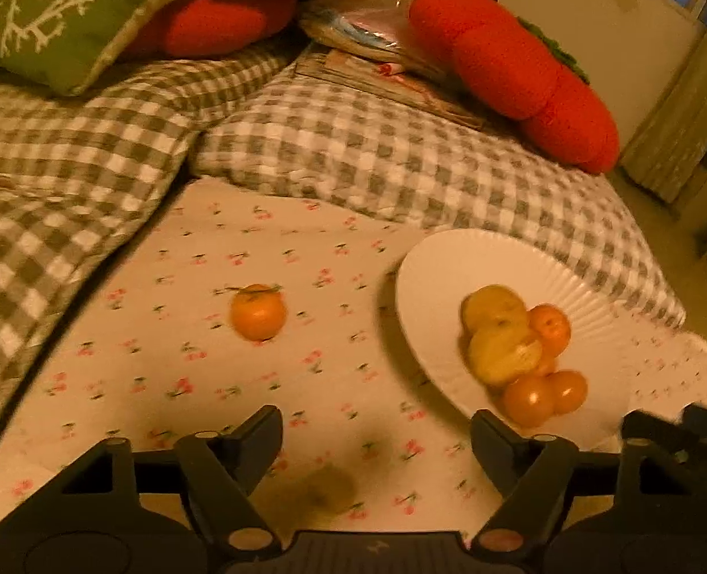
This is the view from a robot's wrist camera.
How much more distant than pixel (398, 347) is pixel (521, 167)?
About 12.2 centimetres
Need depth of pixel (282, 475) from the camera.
About 20.8 centimetres
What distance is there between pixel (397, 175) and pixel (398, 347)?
About 16.0 centimetres
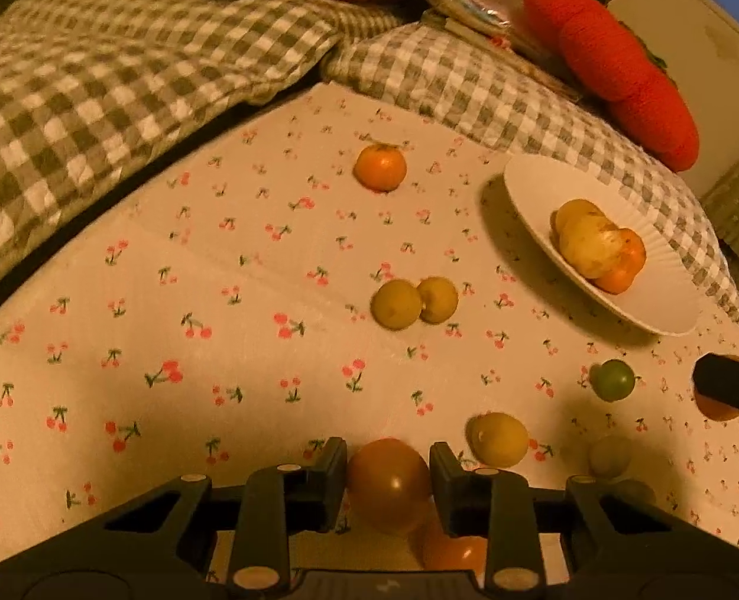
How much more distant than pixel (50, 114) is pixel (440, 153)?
About 18.0 centimetres
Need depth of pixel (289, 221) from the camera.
About 25.7 centimetres
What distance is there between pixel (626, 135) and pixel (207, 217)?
About 52.2 centimetres
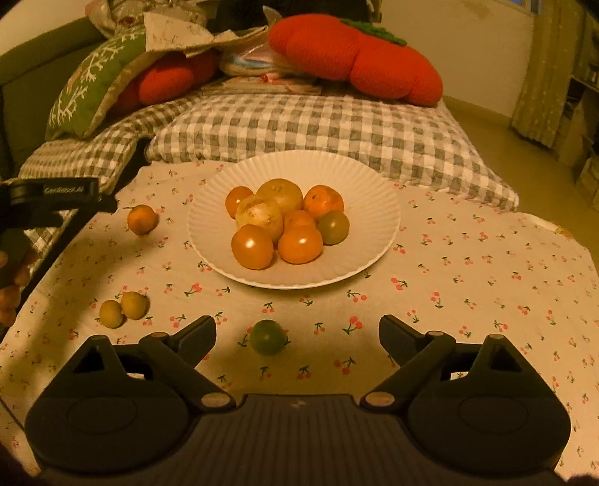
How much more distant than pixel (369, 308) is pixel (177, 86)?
About 21.9 centimetres
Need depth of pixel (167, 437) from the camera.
About 4.1 centimetres
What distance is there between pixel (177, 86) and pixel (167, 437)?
About 55.9 centimetres
